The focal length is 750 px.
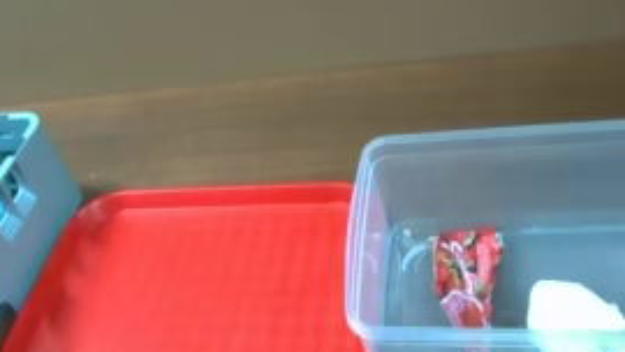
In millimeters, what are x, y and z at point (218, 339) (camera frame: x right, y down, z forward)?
(-73, 125, 583)

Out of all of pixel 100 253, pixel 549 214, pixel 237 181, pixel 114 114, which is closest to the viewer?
pixel 549 214

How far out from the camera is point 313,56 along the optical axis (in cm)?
83.6

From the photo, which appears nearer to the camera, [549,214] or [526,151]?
[526,151]

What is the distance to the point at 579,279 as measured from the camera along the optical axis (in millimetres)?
566

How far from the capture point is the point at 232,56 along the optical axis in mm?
846

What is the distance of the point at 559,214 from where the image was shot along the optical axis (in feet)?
1.945

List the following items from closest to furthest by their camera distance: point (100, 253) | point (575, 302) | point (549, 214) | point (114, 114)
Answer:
point (575, 302) < point (549, 214) < point (100, 253) < point (114, 114)

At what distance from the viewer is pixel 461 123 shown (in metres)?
0.730

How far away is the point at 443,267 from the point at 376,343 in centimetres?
15.4

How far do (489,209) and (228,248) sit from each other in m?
0.222

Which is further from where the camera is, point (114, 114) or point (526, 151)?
point (114, 114)

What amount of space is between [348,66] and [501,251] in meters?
0.326

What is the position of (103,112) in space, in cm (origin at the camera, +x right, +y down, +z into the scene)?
(-24.7, -7.5, 86.9)

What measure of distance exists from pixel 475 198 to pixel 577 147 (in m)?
0.086

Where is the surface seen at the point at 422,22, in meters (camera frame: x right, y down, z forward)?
(0.115, -0.163, 0.795)

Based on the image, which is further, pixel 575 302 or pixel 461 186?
pixel 461 186

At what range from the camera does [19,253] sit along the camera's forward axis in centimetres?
64.1

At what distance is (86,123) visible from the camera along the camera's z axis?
2.798ft

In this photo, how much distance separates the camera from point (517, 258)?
590mm

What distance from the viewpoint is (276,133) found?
2.539ft

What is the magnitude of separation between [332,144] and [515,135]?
232 mm

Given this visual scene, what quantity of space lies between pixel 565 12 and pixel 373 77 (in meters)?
0.206
